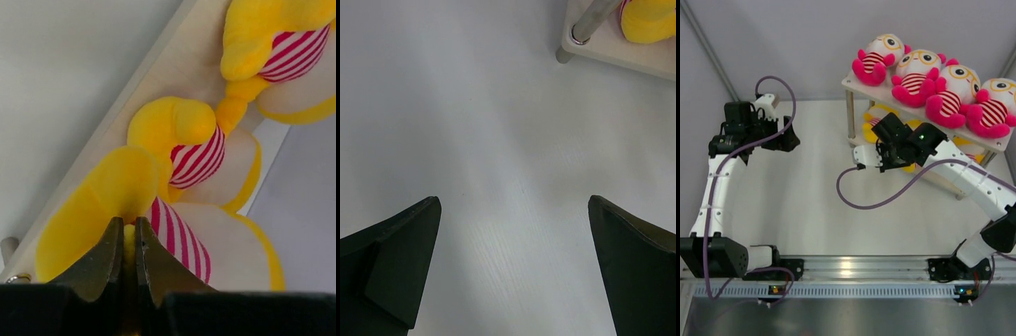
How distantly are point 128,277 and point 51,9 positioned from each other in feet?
0.877

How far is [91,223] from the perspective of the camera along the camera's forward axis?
15.0 cm

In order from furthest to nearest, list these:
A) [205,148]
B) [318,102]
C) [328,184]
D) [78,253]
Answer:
1. [328,184]
2. [318,102]
3. [205,148]
4. [78,253]

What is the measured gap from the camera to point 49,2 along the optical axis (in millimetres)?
271

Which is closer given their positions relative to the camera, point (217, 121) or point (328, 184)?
point (217, 121)

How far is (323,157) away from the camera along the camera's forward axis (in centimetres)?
58.7

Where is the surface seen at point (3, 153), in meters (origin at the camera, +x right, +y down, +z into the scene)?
(-0.179, -0.016, 0.329)

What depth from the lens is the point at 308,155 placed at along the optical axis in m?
0.609

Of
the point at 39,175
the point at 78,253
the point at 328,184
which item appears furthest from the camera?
the point at 328,184

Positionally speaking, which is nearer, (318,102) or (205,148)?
(205,148)

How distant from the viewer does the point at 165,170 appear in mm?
275

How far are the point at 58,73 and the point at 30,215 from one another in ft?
0.629

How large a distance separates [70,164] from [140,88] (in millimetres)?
146

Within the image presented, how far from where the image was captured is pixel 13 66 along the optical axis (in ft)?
0.936

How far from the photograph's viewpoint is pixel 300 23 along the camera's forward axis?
249mm

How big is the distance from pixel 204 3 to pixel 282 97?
0.120 metres

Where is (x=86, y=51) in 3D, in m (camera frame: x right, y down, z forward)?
(-0.082, -0.117, 0.316)

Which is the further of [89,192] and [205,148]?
[205,148]

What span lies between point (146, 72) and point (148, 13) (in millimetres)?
79

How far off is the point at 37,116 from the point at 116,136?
0.293 ft

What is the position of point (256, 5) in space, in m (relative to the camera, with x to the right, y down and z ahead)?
(0.071, -0.131, 0.266)

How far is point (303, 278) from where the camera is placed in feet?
2.170

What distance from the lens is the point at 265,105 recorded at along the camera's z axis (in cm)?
34.9
